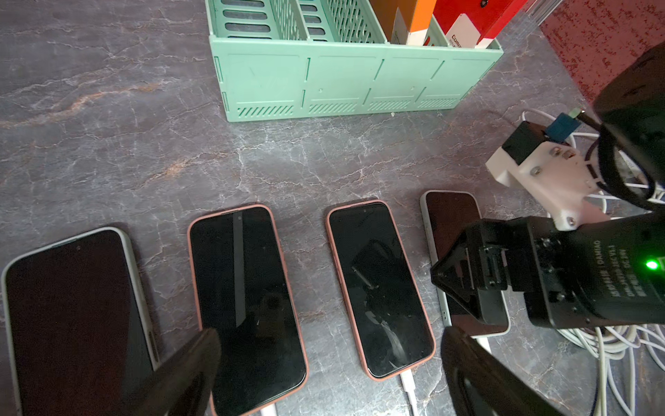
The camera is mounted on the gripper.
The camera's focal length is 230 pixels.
Looking down the gripper's axis, the fingertips are behind the pink-cased phone located at (338, 266) by 4.5 in.
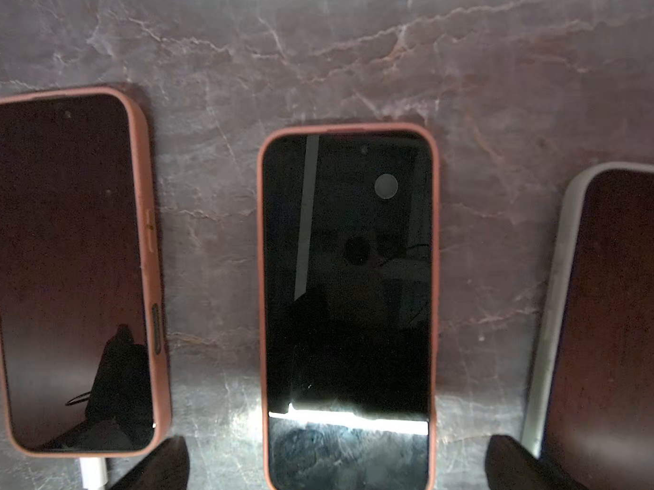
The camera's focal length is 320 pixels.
Looking down the gripper's axis, the fingertips are behind the phone located at (61, 144) by 3.2 in.
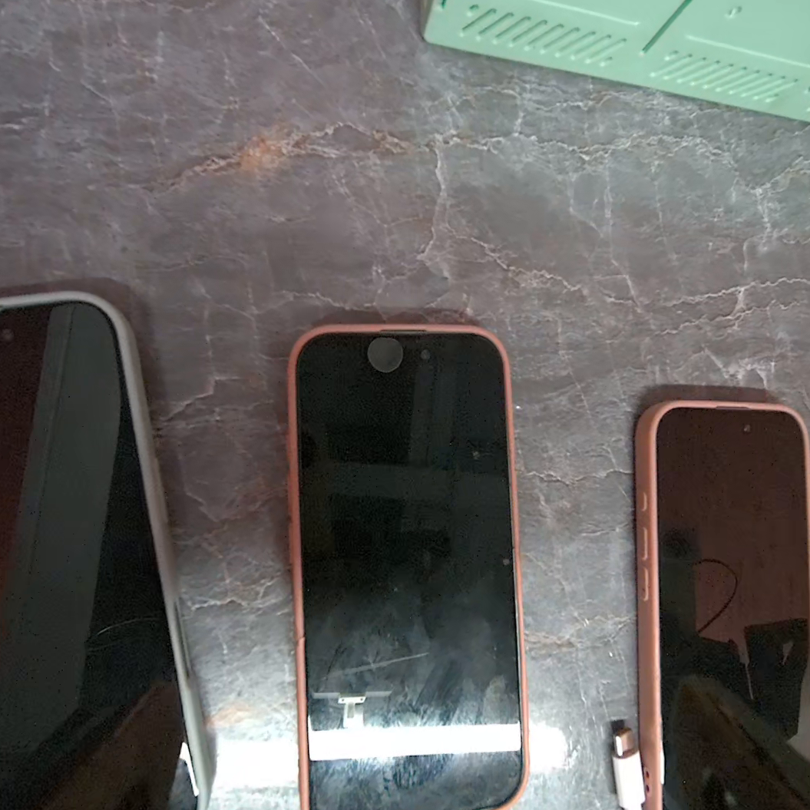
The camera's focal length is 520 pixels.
Looking down the gripper's axis, the fingertips are behind the orange-cased phone located at (649, 651) by 2.7 in.
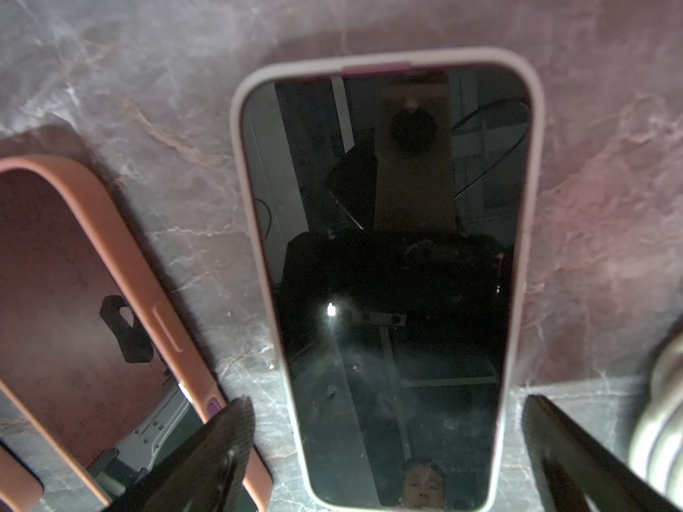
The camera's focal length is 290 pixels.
Looking down the gripper's axis, the fingertips are behind the phone located at (367, 274) by 0.4 in.
